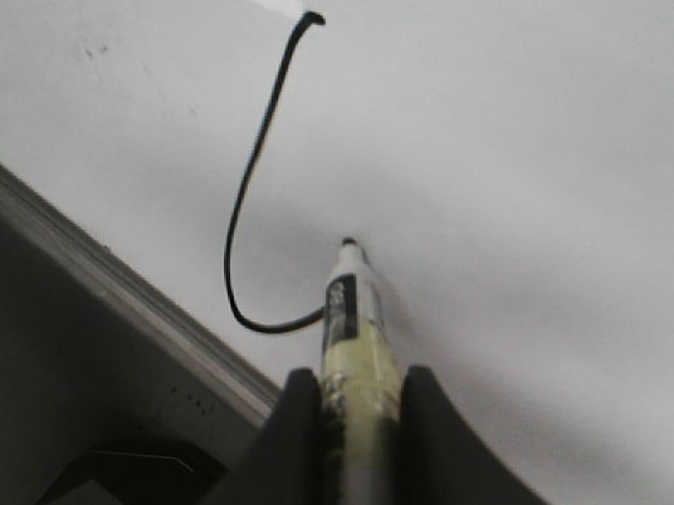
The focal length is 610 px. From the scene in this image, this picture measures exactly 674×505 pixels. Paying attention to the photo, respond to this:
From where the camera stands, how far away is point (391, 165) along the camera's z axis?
18.2cm

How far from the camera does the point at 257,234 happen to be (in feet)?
0.69

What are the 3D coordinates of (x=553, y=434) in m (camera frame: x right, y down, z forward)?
(0.065, 0.054, 0.183)

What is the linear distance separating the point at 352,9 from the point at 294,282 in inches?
3.45

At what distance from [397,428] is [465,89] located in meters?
0.10

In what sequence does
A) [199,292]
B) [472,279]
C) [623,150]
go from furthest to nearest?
[199,292], [472,279], [623,150]

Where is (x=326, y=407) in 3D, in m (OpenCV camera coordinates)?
(-0.002, 0.025, 0.099)

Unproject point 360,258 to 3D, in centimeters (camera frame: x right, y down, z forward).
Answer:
(0.7, 0.2, 18.7)

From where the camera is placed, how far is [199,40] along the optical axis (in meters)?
0.20

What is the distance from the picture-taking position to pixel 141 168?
22.4 centimetres

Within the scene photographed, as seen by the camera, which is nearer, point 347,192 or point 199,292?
point 347,192

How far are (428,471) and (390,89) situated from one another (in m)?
0.12

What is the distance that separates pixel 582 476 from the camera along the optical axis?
183mm

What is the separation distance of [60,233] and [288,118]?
114 millimetres

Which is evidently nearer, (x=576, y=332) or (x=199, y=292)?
(x=576, y=332)

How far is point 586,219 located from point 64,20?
18.7cm

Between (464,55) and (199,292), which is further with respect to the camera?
(199,292)

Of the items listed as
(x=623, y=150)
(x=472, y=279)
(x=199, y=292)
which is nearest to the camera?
(x=623, y=150)

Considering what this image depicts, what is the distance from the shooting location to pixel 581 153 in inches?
6.27

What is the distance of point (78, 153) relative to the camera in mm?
236

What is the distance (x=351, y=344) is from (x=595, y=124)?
0.307 ft

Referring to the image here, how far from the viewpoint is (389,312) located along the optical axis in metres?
0.20

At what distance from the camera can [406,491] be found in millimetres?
92
